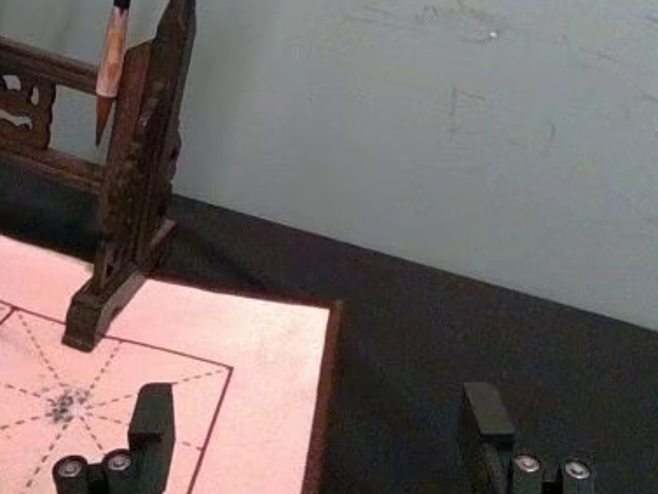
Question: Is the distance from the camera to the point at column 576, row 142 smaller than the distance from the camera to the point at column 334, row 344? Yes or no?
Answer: No

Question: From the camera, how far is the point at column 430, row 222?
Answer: I'd estimate 17.5 inches.

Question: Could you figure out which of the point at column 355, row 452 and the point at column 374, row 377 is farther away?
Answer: Probably the point at column 374, row 377.

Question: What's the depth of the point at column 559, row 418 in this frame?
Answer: Close to 13.6 inches.

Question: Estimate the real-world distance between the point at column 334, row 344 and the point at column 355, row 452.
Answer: About 2.3 inches, straight-line.

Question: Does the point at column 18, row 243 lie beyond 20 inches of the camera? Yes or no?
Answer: No

